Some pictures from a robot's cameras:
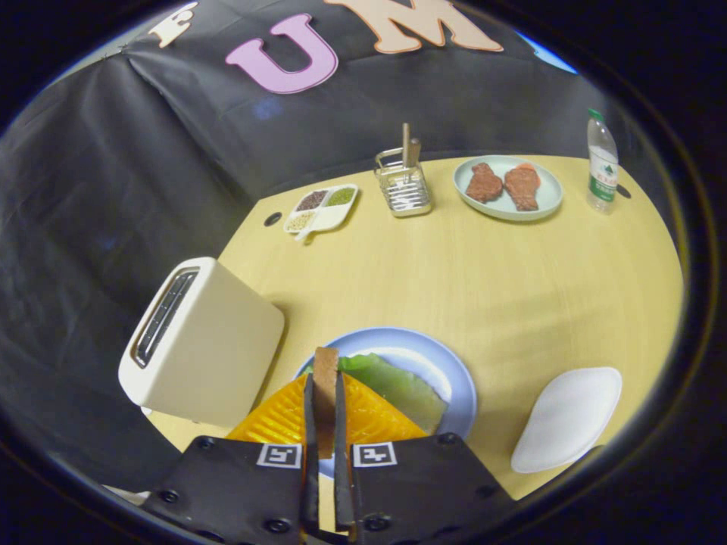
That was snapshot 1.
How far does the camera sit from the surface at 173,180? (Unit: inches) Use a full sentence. The surface at 173,180 sits 22.9 inches from the camera.
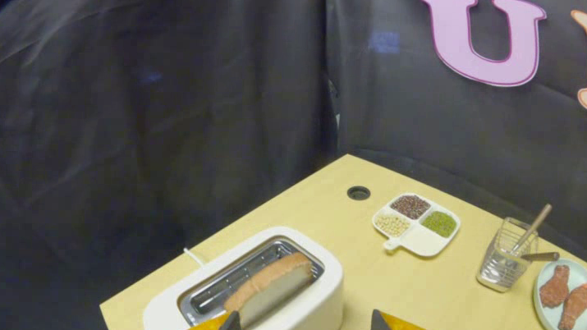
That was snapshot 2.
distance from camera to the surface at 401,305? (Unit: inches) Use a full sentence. Relative to the camera, the surface at 401,305 sits at a depth of 13.3 inches.
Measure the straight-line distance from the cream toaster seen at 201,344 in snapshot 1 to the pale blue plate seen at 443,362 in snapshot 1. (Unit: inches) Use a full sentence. The direct distance between the cream toaster seen at 201,344 in snapshot 1 and the pale blue plate seen at 443,362 in snapshot 1 works out to 10.1 inches.
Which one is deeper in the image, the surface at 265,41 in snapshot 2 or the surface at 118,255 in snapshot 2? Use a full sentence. Of the pair the surface at 118,255 in snapshot 2 and the surface at 265,41 in snapshot 2, the one farther out is the surface at 265,41 in snapshot 2.
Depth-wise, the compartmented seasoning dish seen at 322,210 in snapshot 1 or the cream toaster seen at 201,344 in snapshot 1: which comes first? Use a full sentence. Out of the compartmented seasoning dish seen at 322,210 in snapshot 1 and the cream toaster seen at 201,344 in snapshot 1, closest to the camera is the cream toaster.
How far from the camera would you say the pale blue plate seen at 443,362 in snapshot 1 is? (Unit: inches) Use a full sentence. Seen from the camera, the pale blue plate seen at 443,362 in snapshot 1 lies at a depth of 9.3 inches.
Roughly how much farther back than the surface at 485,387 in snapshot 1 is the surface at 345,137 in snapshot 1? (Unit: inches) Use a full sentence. The distance from the camera to the surface at 345,137 in snapshot 1 exceeds that to the surface at 485,387 in snapshot 1 by 15.8 inches.
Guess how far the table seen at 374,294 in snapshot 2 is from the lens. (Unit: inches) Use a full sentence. Measured from the camera, the table seen at 374,294 in snapshot 2 is 14.4 inches away.
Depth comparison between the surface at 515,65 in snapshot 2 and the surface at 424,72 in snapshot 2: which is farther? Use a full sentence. As for the surface at 515,65 in snapshot 2 and the surface at 424,72 in snapshot 2, the farther away is the surface at 424,72 in snapshot 2.
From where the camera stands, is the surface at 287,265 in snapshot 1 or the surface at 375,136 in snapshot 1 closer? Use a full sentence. The nearer to the camera, of the surface at 287,265 in snapshot 1 and the surface at 375,136 in snapshot 1, is the surface at 287,265 in snapshot 1.
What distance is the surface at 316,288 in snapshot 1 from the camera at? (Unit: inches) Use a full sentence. The surface at 316,288 in snapshot 1 is at a depth of 15.3 inches.
